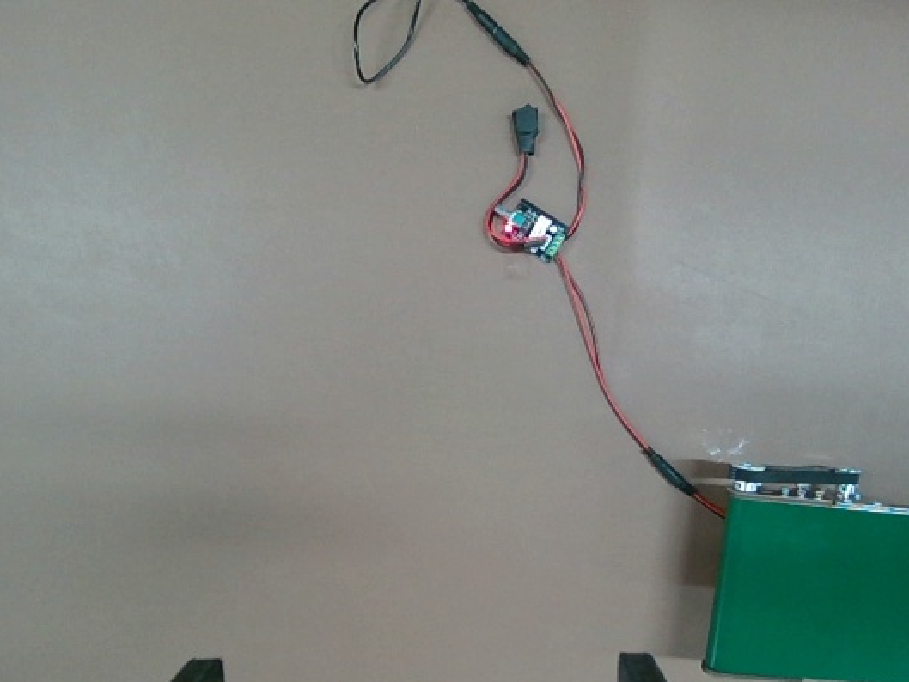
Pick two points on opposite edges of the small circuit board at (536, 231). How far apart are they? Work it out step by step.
Physical span ≈ 5.1 cm
Edge pixels: (510, 215), (561, 246)
Span in pixels = sqrt((561 - 510)^2 + (246 - 215)^2) = 60 px
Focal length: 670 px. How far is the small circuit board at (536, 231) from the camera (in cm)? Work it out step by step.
Depth = focal length * physical span / span in pixels = 670 * 5.1 / 60 = 56.9 cm
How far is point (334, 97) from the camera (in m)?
0.559
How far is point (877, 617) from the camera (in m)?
0.546
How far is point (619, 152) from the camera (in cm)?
56.6
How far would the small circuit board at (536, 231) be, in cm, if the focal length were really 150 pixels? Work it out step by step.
Depth = focal length * physical span / span in pixels = 150 * 5.1 / 60 = 12.8 cm
